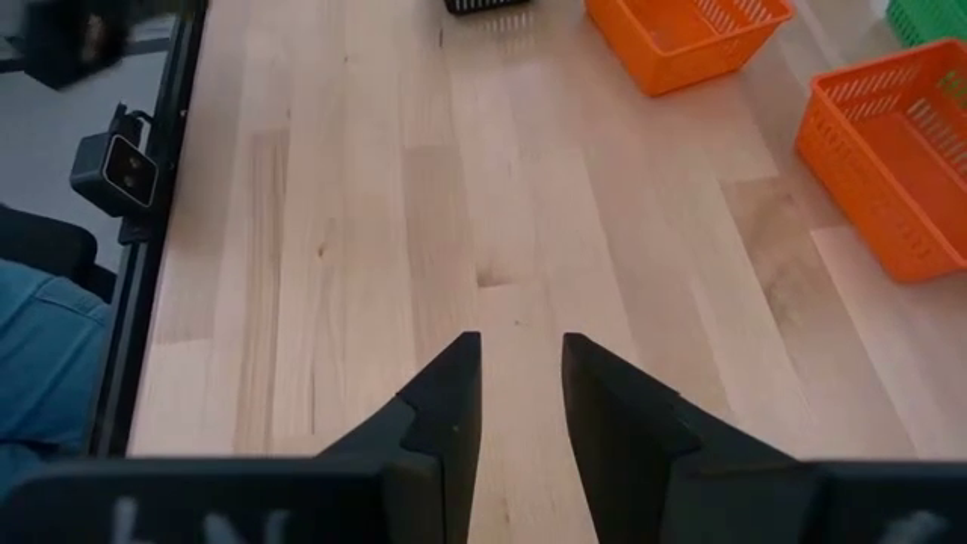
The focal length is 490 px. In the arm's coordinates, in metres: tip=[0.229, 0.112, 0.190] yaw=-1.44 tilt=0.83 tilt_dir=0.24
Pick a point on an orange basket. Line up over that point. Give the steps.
Orange basket: pixel (881, 180)
Where the gripper would land: (540, 455)
Gap right in the picture ≈ 0.216 m
Gap up in the picture ≈ 0.151 m
Picture right, in the arm's axes = (cos(yaw), sin(yaw)) = (cos(-1.44), sin(-1.44)) = (0.130, -0.991)
Picture up, in the arm's axes = (-sin(yaw), cos(yaw)) = (0.991, 0.130)
Move = gap right * picture right + gap up * picture up = 0.216 * (0.130, -0.991) + 0.151 * (0.991, 0.130) = (0.178, -0.194) m
Target = tip + move = (0.229, 0.112) + (0.178, -0.194) = (0.407, -0.082) m
Distance to move = sqrt(0.178^2 + (-0.194)^2) = 0.263 m
Lined up before moving (within 0.02 m)? 0.263 >= 0.02, so no
